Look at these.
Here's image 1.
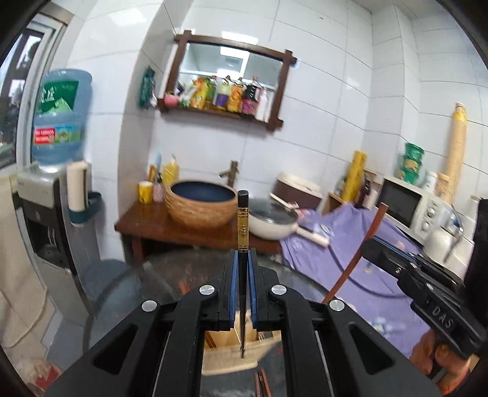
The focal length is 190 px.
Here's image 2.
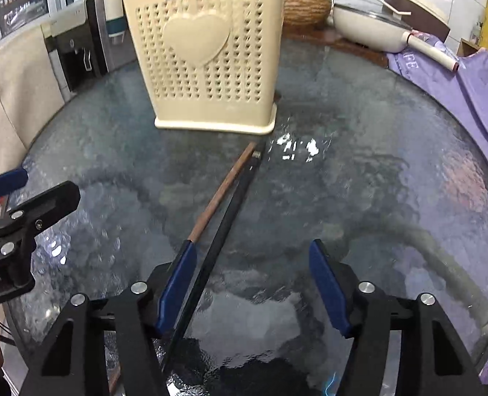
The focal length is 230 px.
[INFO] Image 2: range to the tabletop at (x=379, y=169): 188 mm
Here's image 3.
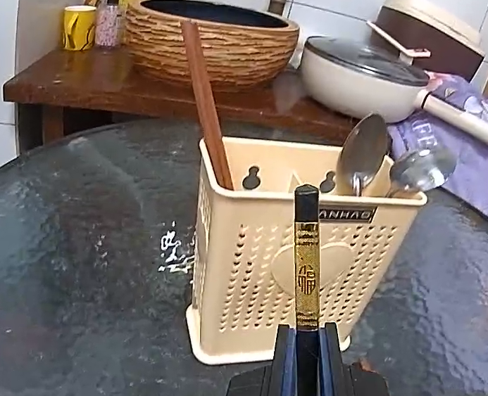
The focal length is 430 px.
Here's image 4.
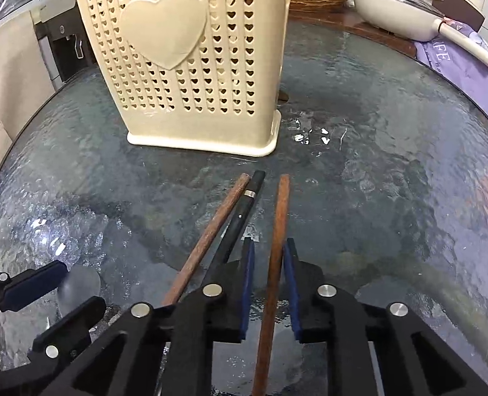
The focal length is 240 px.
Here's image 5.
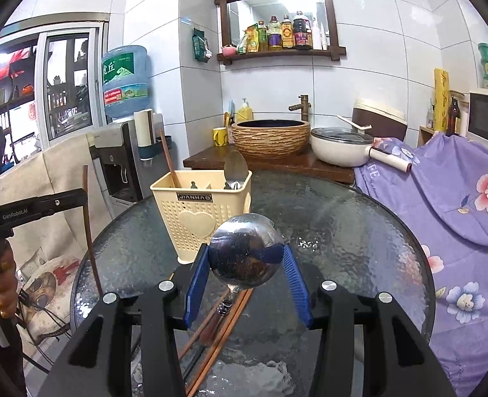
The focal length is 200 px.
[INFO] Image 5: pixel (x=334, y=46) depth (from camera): 752 mm
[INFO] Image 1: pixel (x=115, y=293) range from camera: 392 mm
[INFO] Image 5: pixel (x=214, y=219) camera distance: 270 mm
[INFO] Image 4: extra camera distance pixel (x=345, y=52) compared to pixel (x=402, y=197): 169 mm
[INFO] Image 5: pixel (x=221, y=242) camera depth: 113 mm
